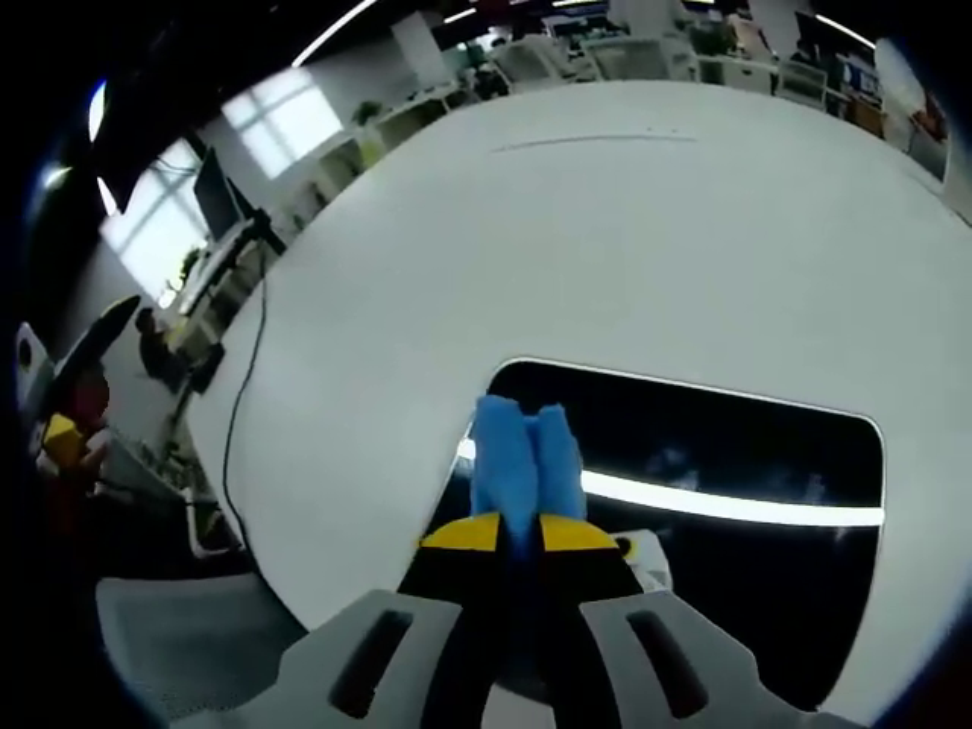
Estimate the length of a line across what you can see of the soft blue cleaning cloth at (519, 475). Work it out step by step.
Physical size ≈ 3.9 cm
Edges: (473, 475), (579, 475)
Apparent size = 579 - 473 = 106 px
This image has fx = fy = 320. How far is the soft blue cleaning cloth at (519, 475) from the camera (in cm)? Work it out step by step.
Distance from the camera = focal length × physical size / apparent size = 320 × 3.9 / 106 = 11.8 cm
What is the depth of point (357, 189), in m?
0.588
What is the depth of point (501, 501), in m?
0.102
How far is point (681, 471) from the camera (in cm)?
11.7
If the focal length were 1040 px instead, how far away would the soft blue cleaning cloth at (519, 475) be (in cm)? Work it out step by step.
Distance from the camera = focal length × physical size / apparent size = 1040 × 3.9 / 106 = 38.3 cm
